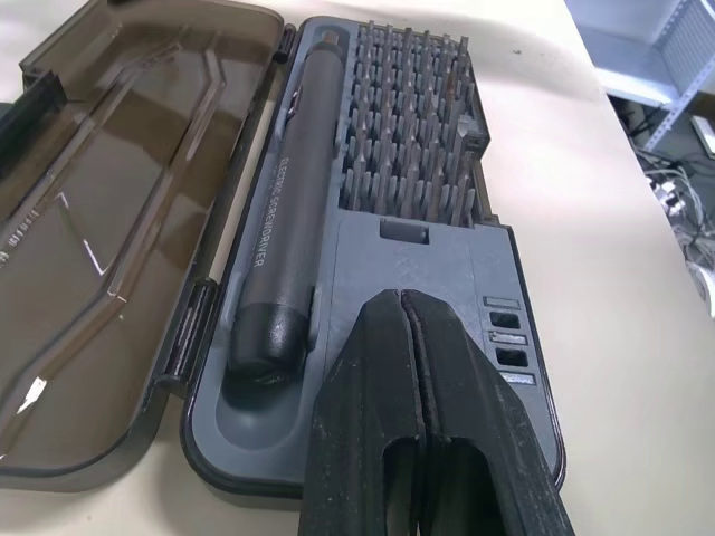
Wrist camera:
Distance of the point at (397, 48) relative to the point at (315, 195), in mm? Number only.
113
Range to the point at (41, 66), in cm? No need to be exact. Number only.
15
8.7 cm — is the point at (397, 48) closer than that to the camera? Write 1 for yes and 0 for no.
0
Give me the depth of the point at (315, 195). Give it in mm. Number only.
119
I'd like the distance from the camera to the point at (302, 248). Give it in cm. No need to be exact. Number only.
10
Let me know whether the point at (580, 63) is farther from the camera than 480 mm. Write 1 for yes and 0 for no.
0
